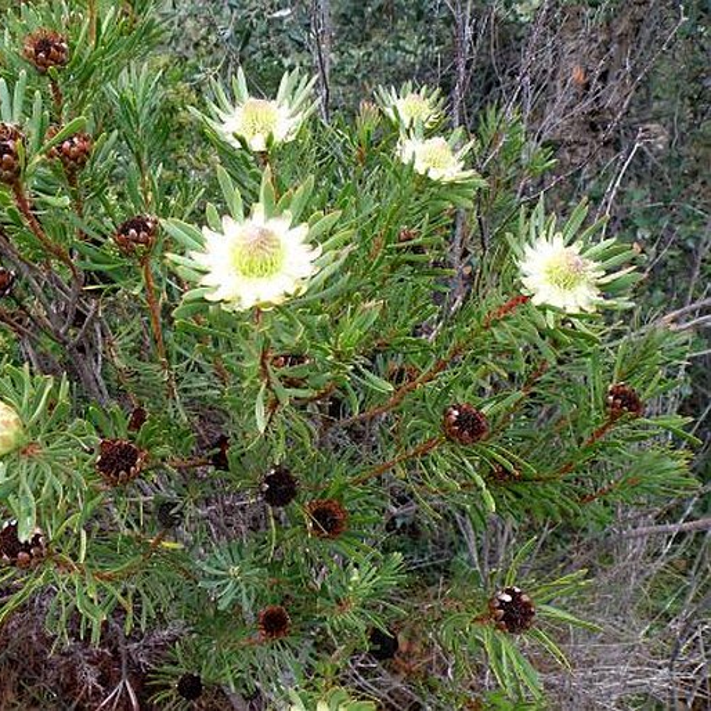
The reddish-brown stem seen at <437, 364> has a depth from the camera of 52.1 cm.
The brown seed cone seen at <0, 152> has a depth from the camera of 42.7 cm.
The cream protea flower head seen at <255, 249> has a depth from the camera of 43.0 cm.
The surface at <545, 504> has a depth from the camera of 56.8 cm.
The surface at <273, 271> has a depth from the camera of 43.3 cm.
The surface at <241, 583> has a depth from the camera of 56.0 cm.
Measured from the camera, the surface at <289, 270> is 43.4 cm away.
